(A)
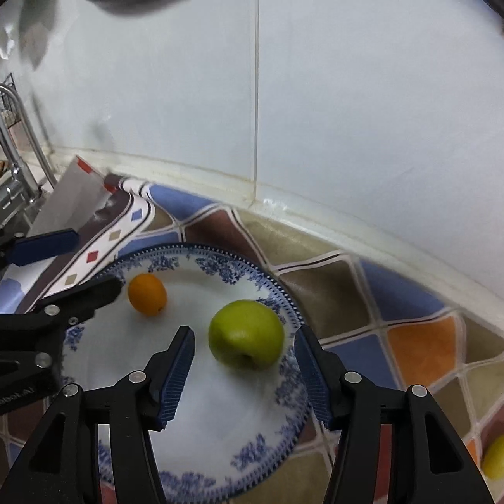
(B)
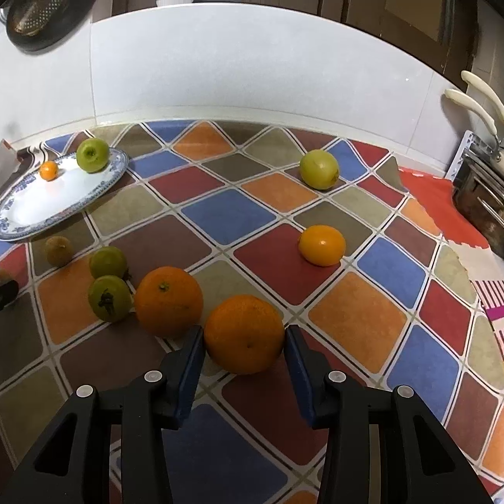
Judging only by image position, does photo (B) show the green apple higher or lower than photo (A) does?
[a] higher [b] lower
[a]
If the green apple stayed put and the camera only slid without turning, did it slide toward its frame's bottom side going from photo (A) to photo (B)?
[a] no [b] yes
[b]
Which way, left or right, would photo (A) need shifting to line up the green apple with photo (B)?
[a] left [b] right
[a]
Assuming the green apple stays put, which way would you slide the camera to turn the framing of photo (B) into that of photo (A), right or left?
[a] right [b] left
[b]
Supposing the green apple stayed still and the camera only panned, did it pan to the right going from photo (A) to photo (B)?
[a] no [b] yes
[b]
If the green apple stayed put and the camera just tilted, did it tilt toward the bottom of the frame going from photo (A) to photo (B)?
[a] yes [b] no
[a]
